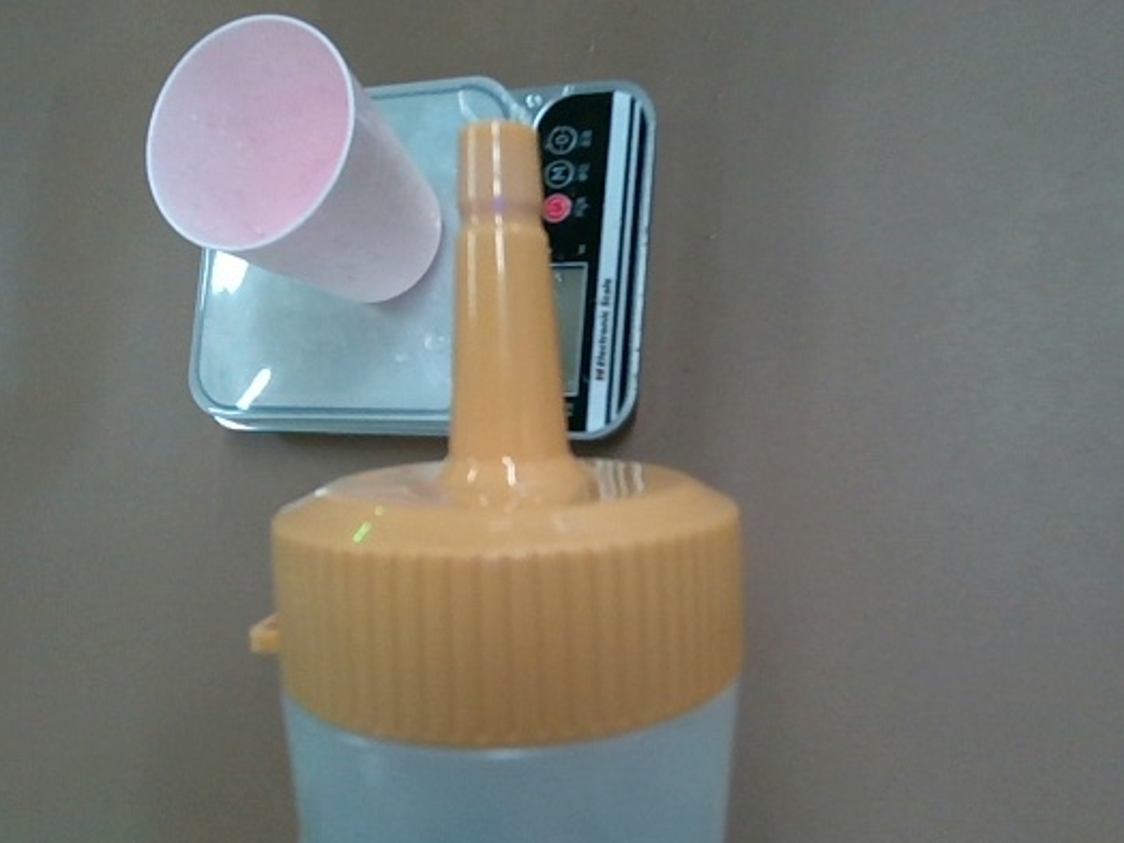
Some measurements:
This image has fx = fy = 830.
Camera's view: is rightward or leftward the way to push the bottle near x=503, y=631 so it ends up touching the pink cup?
Leftward
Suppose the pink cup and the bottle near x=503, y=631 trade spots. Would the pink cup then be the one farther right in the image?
Yes
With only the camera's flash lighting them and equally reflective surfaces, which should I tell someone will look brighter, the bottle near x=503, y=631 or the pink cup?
The bottle
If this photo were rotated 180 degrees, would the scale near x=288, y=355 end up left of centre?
No
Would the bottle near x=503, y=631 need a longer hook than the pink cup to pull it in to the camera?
No
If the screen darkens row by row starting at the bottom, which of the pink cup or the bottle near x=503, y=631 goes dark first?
The bottle
